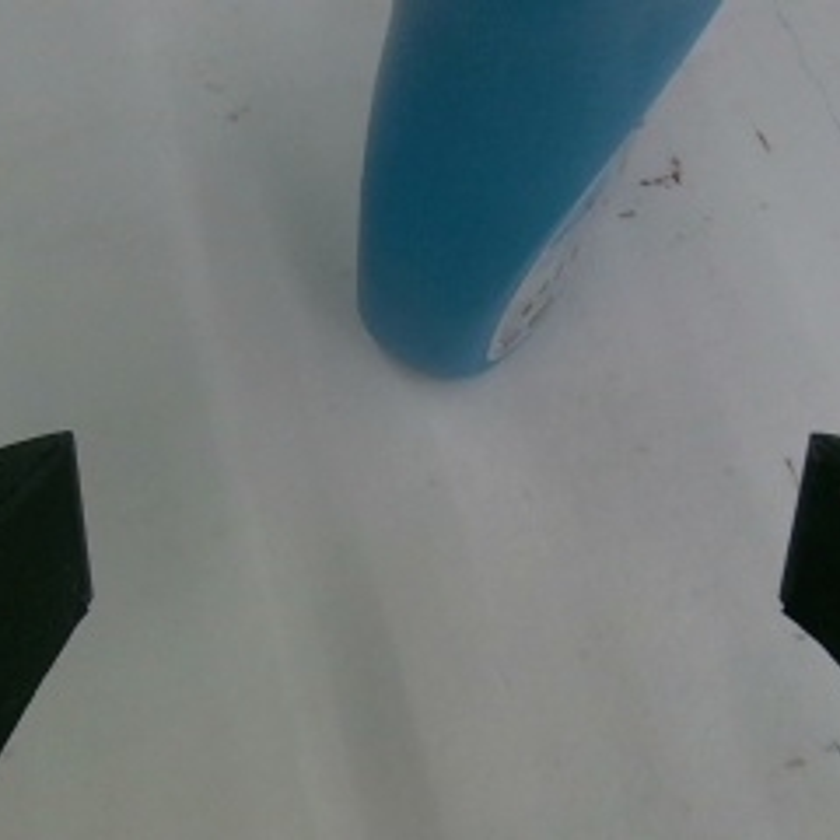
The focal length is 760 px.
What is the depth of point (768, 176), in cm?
23.1
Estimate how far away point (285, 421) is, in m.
0.21
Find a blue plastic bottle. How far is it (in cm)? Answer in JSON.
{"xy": [519, 82], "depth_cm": 11.4}
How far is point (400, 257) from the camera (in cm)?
15.8
